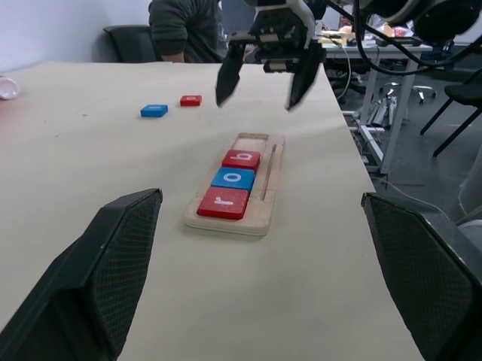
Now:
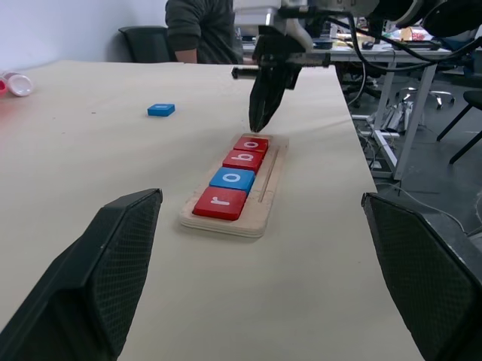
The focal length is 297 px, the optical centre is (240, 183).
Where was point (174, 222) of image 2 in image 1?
[179, 222]
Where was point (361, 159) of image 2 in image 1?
[355, 156]
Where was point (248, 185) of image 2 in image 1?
[250, 184]
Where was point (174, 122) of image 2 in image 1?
[168, 123]
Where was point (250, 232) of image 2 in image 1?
[255, 231]
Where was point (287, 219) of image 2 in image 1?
[289, 217]
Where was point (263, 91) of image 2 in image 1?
moved
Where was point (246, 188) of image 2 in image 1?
[248, 187]
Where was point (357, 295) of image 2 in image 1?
[364, 287]
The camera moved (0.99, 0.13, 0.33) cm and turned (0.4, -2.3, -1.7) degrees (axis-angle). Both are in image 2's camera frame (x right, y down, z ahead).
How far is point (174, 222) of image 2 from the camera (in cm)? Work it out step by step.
Same point in image 1: (179, 222)
Lens distortion: small
Corrected for the turn = (179, 222) rotated by (-0.4, 2.3, 1.7) degrees = (190, 222)
Disparity in x = 190 − 174 = 16 px
Pixels from centre = 190 − 240 = -50 px
Depth = (focal length × move right − pixels from centre × move ahead) ÷ disparity = (297 × 0.99 − (-50) × 0.33) ÷ 16 = (294.03 − (-16.5)) ÷ 16 = 310.53 ÷ 16 = 19.4 cm
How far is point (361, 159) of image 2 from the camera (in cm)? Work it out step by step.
Same point in image 1: (355, 156)
Lens distortion: small
Corrected for the turn = (355, 156) rotated by (-0.4, 2.3, 1.7) degrees = (370, 161)
Disparity in x = 370 − 361 = 9 px, too small to triangulate
Estimated depth ≈ 28.7 cm
